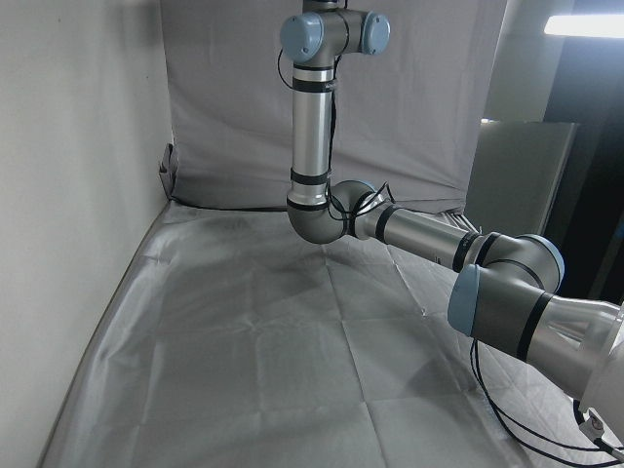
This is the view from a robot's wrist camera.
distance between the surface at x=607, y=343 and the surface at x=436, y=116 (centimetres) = 91
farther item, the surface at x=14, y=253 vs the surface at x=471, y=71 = surface at x=471, y=71
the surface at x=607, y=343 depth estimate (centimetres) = 60
